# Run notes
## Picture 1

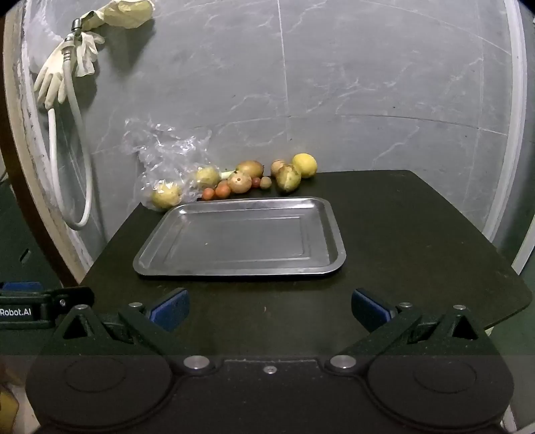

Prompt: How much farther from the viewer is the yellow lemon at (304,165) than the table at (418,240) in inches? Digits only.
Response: 8.1

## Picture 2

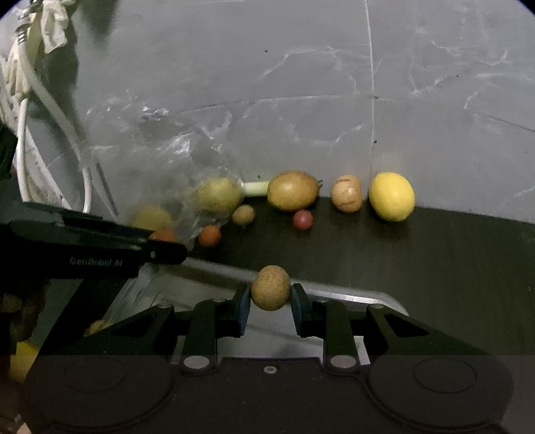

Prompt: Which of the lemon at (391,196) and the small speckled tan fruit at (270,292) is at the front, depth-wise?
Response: small speckled tan fruit

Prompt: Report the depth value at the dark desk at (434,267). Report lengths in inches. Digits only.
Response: 9.3

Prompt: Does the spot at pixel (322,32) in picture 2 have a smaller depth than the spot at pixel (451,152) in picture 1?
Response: Yes

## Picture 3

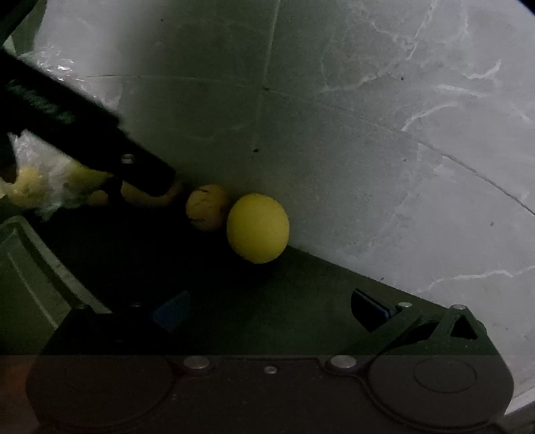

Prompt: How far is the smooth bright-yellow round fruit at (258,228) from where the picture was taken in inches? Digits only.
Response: 8.0

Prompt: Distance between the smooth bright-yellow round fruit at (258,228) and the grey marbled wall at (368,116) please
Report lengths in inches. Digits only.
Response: 4.8

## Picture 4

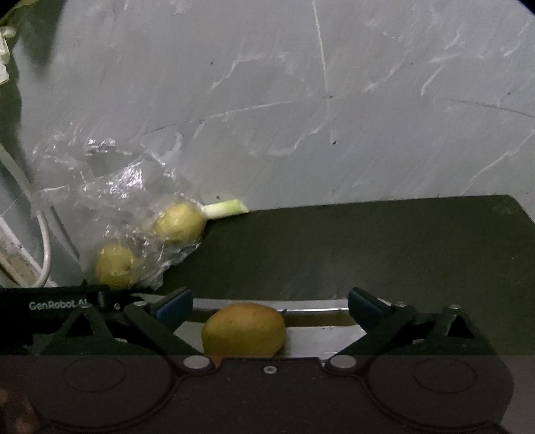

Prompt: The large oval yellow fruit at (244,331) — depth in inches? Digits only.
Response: 6.6

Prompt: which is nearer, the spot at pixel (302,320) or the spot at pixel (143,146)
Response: spot at pixel (302,320)

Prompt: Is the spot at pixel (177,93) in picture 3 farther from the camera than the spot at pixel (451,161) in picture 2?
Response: No

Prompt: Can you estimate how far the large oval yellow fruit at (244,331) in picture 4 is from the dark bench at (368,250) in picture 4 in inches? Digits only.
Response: 6.4

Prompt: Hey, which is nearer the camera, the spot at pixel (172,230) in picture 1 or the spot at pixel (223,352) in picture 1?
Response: spot at pixel (223,352) in picture 1

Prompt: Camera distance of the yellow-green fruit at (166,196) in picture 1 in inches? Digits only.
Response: 18.7

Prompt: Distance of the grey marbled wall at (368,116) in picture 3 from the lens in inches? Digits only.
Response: 6.6

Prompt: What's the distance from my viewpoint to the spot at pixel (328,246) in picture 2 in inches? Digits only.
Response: 11.2

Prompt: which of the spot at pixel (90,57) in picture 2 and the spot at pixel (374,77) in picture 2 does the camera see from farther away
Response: spot at pixel (90,57) in picture 2

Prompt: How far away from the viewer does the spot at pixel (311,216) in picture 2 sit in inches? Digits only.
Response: 11.8

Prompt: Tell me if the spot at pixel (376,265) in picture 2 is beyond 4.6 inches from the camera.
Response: Yes

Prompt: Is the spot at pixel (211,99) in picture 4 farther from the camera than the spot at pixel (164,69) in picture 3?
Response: Yes

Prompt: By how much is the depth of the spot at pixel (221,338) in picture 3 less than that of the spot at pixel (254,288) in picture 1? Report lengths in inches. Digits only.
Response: 5.4

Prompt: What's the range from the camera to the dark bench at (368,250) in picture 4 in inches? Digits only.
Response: 10.4

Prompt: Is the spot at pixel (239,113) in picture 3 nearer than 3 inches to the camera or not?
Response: No

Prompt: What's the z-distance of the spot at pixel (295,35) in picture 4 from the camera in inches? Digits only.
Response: 7.8

